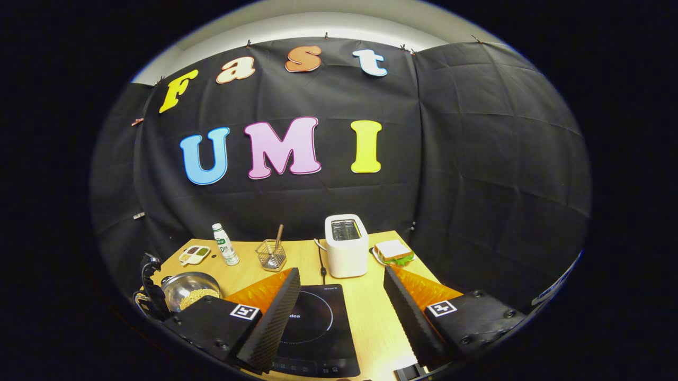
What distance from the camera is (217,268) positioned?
53.0 cm

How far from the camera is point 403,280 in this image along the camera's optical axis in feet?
0.354

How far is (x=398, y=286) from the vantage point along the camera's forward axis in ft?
0.326

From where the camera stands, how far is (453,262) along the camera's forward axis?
2.472ft

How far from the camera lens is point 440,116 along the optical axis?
79.7 centimetres

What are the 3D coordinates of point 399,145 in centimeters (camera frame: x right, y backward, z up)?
(36.0, -93.7, 33.8)

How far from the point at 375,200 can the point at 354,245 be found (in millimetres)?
561

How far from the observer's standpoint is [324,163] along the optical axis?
2.886 feet

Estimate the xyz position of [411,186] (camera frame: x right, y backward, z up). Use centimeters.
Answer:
(45.1, -100.4, 5.9)

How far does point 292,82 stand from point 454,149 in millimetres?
1014

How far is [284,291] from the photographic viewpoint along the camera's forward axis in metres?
0.096

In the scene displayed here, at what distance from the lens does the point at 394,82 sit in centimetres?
86.7

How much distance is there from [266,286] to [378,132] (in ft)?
3.199

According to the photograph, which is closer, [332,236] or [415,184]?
[332,236]

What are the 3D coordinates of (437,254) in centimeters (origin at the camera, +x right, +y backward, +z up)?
(60.7, -86.6, -41.7)

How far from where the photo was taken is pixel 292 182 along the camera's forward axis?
0.870 metres

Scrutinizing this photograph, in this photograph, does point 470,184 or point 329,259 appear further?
point 470,184

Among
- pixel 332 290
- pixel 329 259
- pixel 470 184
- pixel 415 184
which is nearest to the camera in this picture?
pixel 332 290

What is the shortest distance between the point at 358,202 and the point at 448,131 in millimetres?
724

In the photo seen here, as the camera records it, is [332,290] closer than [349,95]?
Yes

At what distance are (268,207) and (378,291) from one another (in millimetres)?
731

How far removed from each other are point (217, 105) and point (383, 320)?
1.275 metres

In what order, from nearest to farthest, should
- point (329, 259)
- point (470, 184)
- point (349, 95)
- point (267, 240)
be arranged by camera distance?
point (329, 259), point (267, 240), point (470, 184), point (349, 95)
